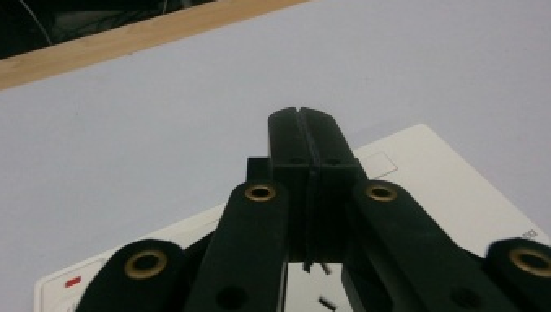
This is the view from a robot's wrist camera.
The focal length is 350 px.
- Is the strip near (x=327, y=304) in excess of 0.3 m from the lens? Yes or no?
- No.
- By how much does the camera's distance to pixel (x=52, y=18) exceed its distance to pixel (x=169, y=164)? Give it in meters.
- The gap is 1.454 m.
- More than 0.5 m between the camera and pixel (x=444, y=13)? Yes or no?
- No.
